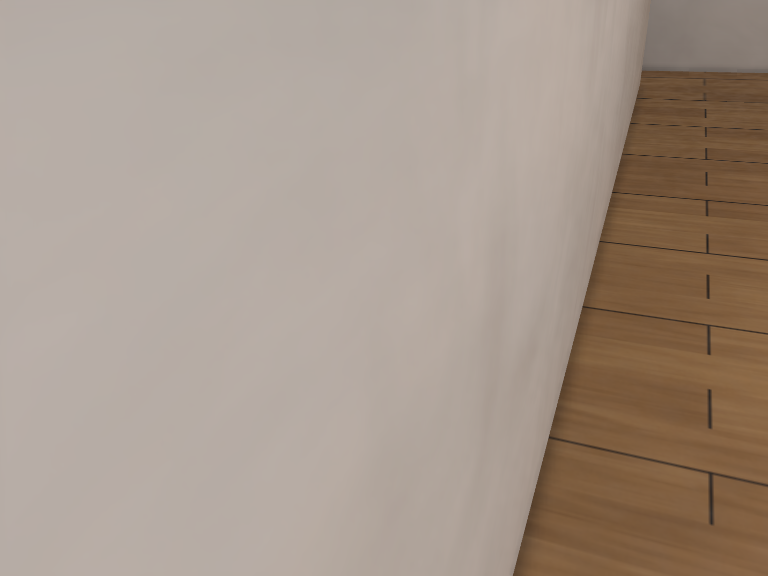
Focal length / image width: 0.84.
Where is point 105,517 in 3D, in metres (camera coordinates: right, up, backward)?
(-0.077, -0.063, -0.178)

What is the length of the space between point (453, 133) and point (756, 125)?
296.8 centimetres

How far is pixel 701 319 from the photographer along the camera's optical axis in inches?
67.66

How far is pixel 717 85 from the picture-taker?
11.066 ft

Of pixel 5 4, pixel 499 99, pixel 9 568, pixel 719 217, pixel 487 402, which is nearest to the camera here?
pixel 5 4

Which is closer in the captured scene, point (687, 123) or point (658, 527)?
point (658, 527)

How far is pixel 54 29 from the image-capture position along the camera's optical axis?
5.59 inches

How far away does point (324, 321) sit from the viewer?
28.9cm

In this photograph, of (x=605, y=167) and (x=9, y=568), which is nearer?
(x=9, y=568)

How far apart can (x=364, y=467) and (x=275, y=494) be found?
4.00 inches

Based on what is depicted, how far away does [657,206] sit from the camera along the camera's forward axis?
228.2 cm

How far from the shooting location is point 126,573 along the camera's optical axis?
7.47 inches

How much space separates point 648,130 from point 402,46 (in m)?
2.90

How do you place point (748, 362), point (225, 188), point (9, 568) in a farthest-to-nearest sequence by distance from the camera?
1. point (748, 362)
2. point (225, 188)
3. point (9, 568)

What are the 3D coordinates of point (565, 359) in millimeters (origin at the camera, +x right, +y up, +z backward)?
(429, -169, -1533)

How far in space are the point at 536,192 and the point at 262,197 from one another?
60.8cm

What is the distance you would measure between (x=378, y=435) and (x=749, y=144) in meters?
2.84

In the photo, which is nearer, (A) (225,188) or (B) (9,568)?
(B) (9,568)

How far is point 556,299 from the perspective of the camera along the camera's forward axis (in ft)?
3.82

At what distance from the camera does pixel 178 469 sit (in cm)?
20.6

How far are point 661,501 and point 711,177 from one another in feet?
5.30

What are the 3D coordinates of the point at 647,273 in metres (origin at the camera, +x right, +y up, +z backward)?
(0.783, 0.043, -1.926)

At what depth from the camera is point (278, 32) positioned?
22.3cm
